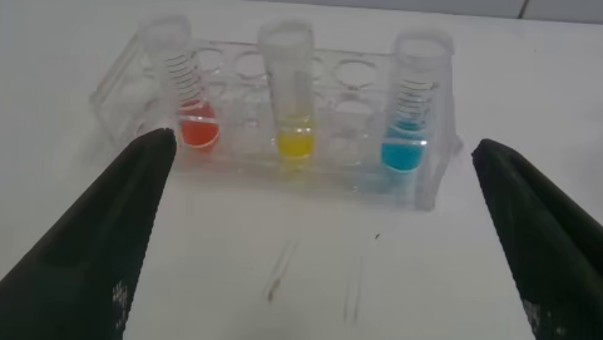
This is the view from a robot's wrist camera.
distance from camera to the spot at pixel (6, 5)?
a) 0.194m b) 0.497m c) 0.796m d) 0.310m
b
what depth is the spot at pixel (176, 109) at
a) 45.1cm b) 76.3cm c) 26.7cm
c
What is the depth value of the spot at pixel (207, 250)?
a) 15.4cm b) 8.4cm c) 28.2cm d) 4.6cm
c
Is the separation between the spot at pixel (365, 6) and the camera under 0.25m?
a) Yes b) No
b
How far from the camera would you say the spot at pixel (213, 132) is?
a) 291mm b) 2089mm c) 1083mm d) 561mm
a
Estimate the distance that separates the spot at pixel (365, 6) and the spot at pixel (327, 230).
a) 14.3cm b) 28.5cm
b
